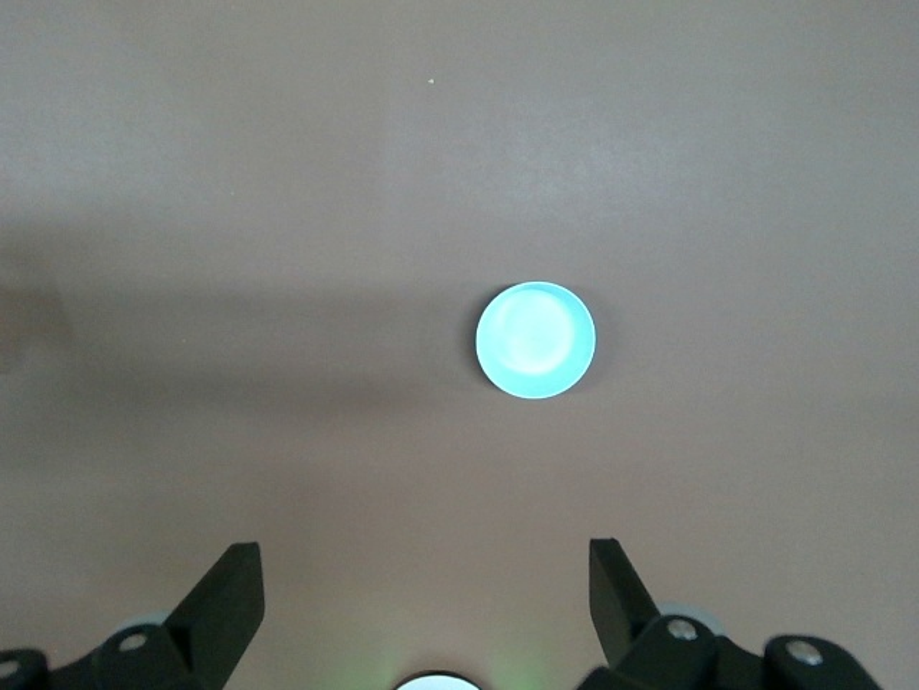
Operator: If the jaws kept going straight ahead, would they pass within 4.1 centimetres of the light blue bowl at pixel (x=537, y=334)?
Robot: No
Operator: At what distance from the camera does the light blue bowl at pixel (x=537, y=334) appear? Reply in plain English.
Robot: The camera is separated from the light blue bowl at pixel (x=537, y=334) by 58.6 centimetres.
